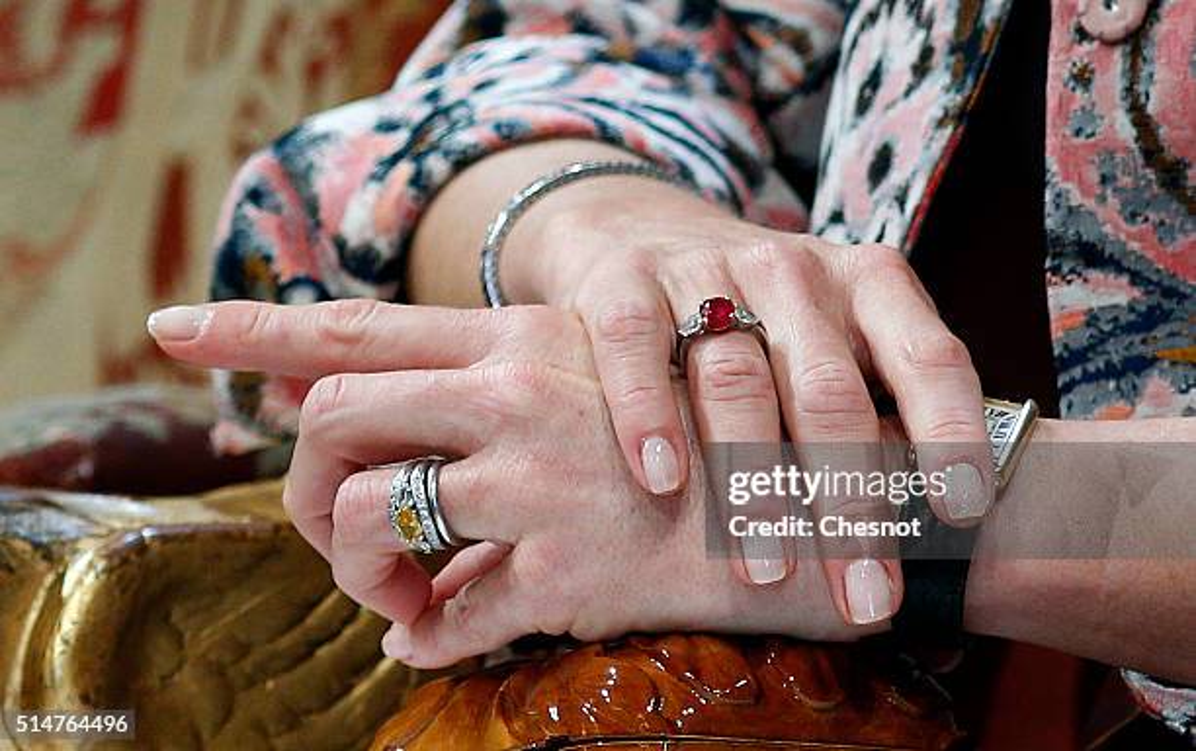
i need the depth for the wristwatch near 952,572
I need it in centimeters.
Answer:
roughly 44.0 cm
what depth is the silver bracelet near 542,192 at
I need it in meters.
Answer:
roughly 0.571 m
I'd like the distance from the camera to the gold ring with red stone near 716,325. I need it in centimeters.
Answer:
roughly 45.9 cm
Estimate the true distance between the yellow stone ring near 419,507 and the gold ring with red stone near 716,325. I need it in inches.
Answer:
roughly 2.9 in
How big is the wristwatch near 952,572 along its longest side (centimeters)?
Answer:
roughly 5.5 cm
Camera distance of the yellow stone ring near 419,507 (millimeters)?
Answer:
roughly 445 mm
